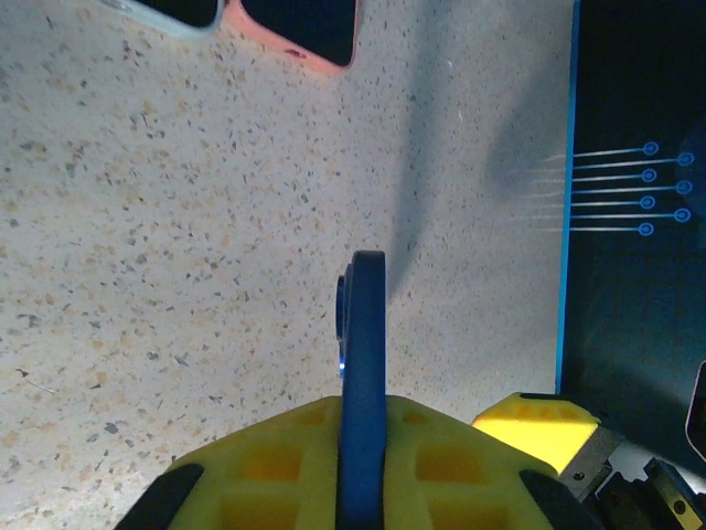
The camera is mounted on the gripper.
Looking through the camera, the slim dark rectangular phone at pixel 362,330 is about 83 mm away.
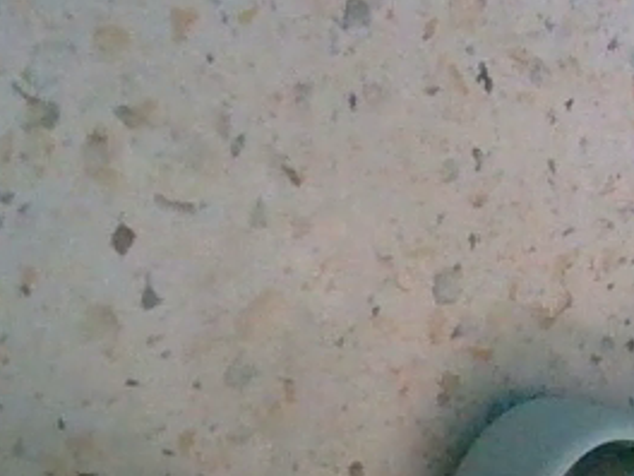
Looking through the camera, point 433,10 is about 89 mm away.
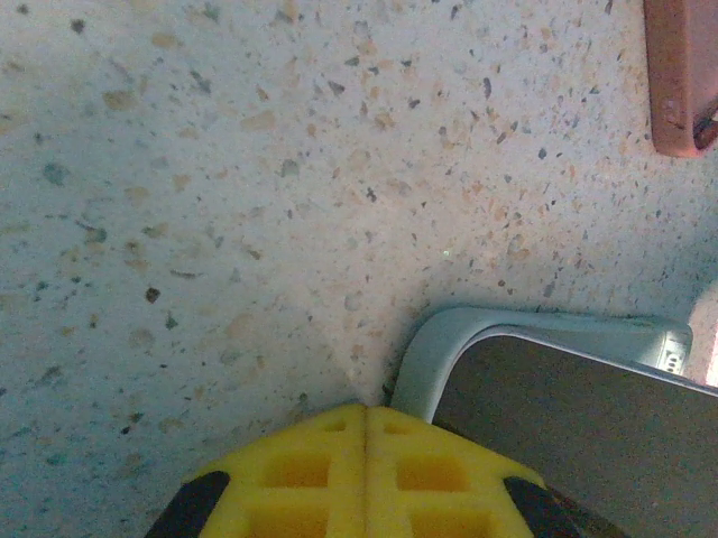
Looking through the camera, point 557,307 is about 128 mm away.
